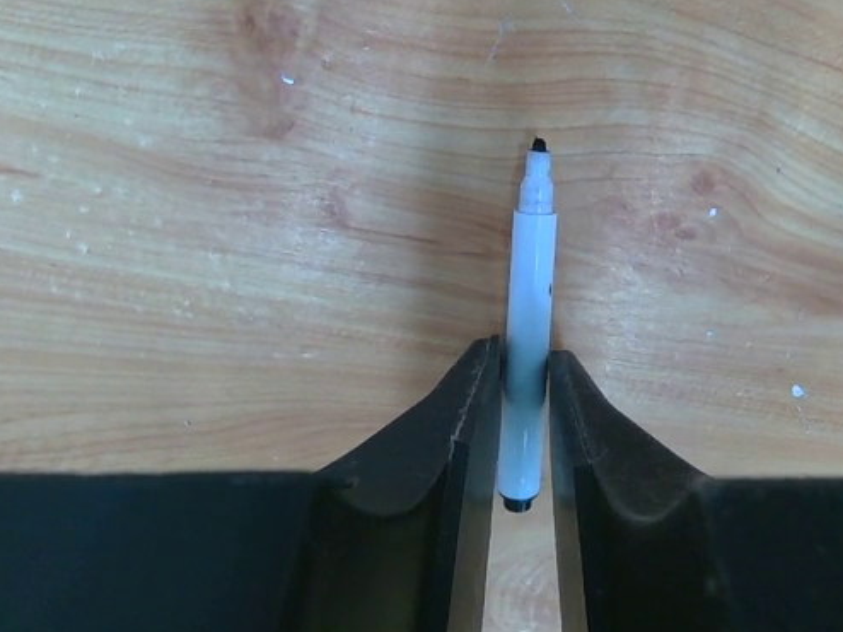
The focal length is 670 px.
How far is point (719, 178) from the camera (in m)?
0.14
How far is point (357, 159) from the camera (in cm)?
13.5
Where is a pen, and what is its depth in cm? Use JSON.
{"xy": [529, 270], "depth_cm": 14.0}
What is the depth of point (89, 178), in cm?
13.2
